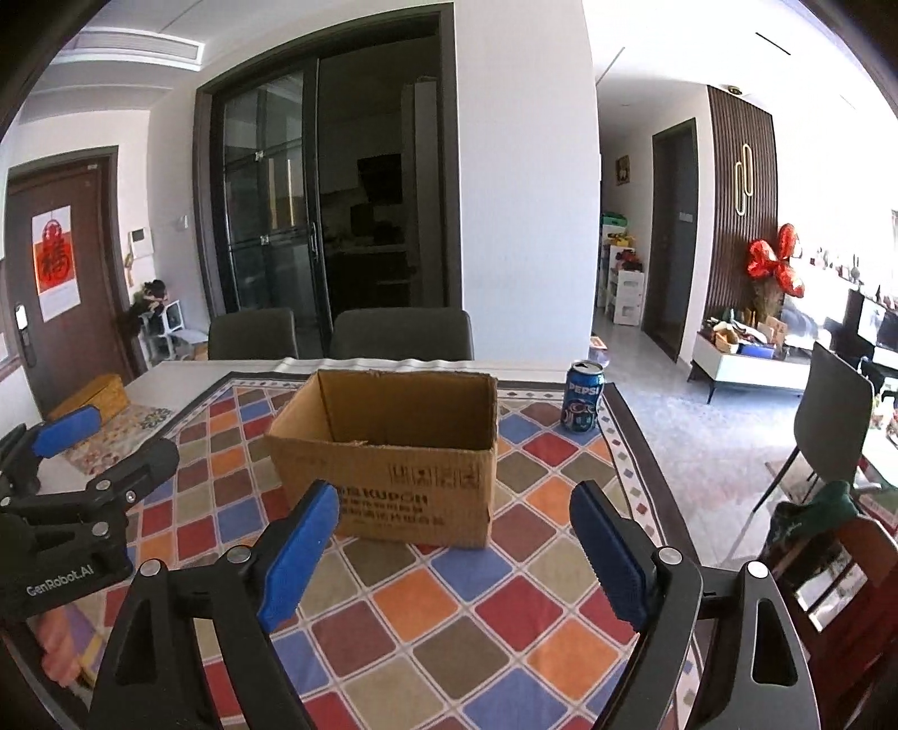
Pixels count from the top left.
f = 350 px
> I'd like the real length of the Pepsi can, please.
around 12 centimetres
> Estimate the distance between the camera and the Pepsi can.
around 51 centimetres
